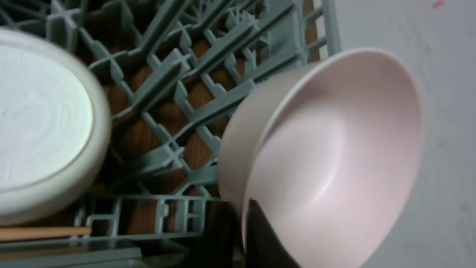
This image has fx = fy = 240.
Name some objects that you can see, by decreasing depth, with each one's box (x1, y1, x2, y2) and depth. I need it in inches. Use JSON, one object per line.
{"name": "gray plastic dish rack", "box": [0, 0, 340, 251], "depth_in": 8.5}
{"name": "wooden chopstick", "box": [0, 226, 91, 242], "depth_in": 5.3}
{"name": "white bowl", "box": [0, 30, 111, 225], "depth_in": 3.0}

